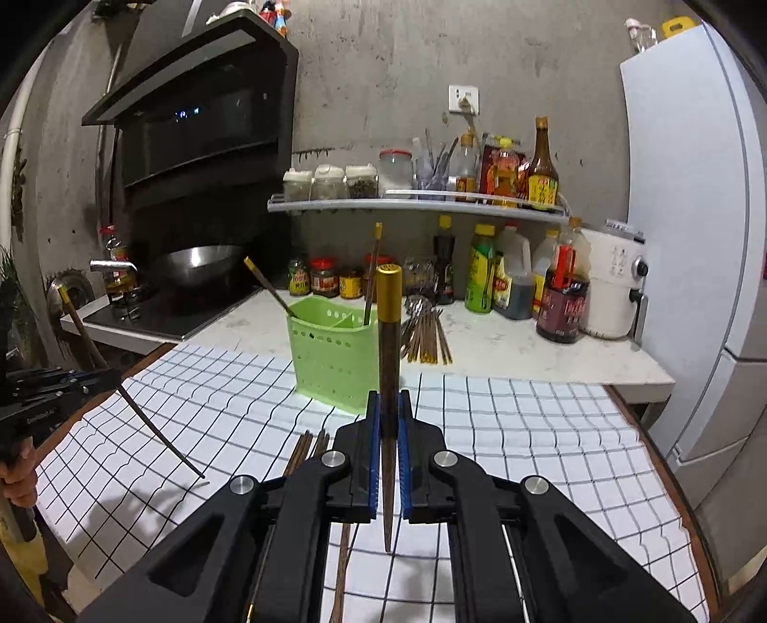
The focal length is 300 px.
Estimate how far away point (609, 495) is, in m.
0.24
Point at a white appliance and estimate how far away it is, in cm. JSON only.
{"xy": [619, 267], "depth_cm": 54.5}
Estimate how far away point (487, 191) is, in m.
0.68
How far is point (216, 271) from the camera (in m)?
0.73
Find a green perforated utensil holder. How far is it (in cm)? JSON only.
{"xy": [334, 351], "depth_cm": 38.1}
